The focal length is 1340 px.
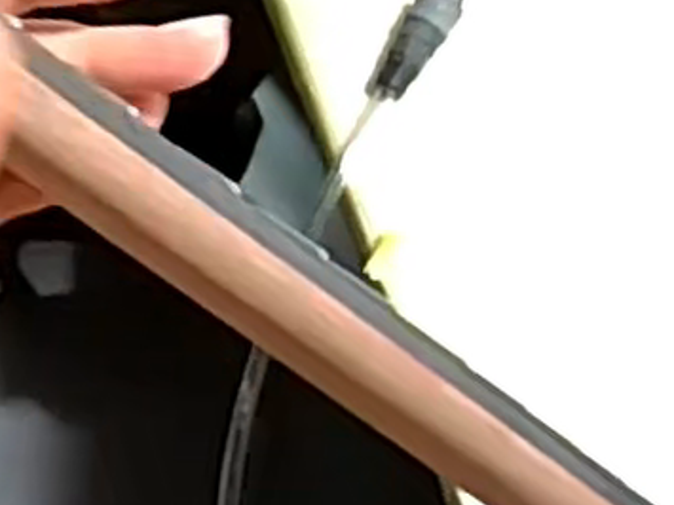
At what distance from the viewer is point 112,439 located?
1373 millimetres

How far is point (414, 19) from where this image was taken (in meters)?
0.770

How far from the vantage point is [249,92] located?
53.88 inches

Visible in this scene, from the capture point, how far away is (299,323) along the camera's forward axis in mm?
244

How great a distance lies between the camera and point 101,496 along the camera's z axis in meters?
1.377

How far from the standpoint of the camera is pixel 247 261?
0.778ft
